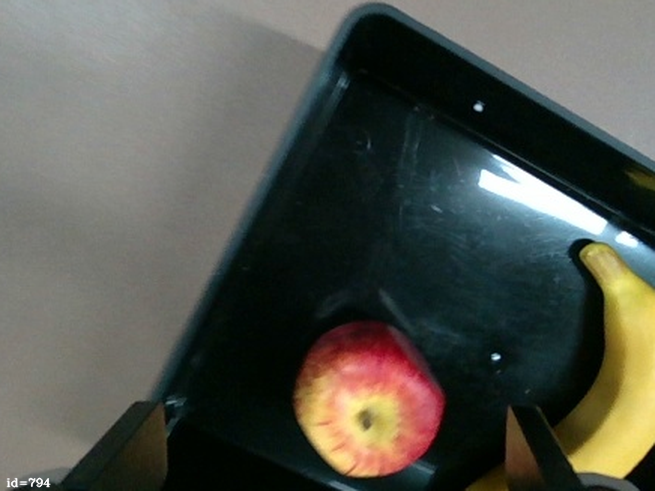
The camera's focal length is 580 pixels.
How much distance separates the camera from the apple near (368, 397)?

roughly 26.9 cm

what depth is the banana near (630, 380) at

roughly 30.1 cm

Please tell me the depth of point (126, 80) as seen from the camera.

roughly 30.8 cm

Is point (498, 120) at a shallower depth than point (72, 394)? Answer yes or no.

yes

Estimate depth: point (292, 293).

roughly 32.7 cm

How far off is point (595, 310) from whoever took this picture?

roughly 33.0 cm

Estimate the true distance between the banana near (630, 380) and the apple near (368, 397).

roughly 14.6 cm

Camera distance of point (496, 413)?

roughly 34.2 cm

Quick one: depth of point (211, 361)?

roughly 33.4 cm

